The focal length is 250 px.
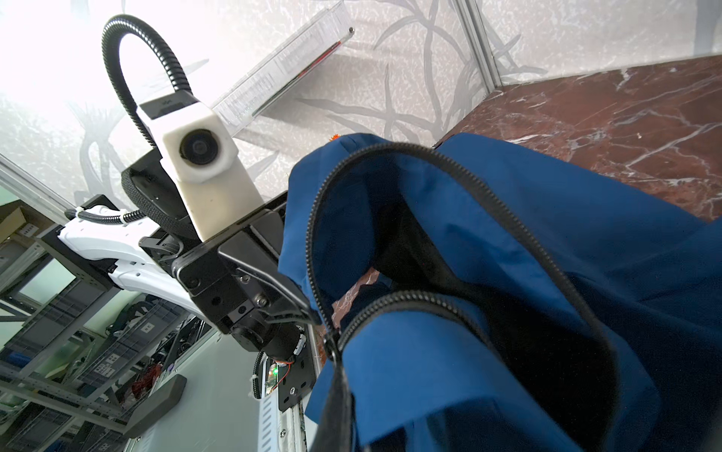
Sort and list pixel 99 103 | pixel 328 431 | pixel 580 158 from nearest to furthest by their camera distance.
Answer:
pixel 328 431 → pixel 580 158 → pixel 99 103

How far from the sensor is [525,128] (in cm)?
49.9

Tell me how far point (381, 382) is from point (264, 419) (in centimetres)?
45.1

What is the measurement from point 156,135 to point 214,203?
2.10 inches

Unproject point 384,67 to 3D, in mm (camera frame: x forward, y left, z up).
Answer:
(660, -85, 390)

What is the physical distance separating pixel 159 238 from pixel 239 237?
18.4cm

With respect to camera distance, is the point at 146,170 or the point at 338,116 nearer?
the point at 146,170

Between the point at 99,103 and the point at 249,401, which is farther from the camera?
the point at 99,103

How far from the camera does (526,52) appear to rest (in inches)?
23.89

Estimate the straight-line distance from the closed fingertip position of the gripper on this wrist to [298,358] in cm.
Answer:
40.2

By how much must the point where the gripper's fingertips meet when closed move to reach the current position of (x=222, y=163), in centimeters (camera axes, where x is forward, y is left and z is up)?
(5.5, 7.5, 8.6)

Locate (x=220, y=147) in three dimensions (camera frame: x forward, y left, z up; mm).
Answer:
(146, 75, 43)

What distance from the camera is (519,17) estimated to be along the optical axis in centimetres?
57.1

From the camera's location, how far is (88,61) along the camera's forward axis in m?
0.510

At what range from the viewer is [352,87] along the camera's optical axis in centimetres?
65.7

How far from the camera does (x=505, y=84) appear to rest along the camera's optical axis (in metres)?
0.708

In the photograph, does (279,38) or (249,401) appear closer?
(249,401)

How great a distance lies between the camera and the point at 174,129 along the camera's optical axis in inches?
4.96

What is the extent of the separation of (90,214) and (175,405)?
0.513 m

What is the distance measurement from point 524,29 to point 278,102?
59.2 cm

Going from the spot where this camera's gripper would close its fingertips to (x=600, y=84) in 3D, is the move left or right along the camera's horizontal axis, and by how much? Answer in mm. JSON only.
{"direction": "right", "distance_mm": 443}

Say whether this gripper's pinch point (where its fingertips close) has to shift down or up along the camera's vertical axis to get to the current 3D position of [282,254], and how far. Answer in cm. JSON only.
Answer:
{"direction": "up", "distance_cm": 3.7}

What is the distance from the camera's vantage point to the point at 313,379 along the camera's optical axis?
0.397 metres

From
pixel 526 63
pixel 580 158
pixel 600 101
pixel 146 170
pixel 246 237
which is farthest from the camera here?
pixel 526 63

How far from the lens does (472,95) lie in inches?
29.26

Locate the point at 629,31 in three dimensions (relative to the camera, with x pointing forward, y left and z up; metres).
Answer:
(0.439, -0.481, 0.318)

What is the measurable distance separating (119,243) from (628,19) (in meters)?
0.835
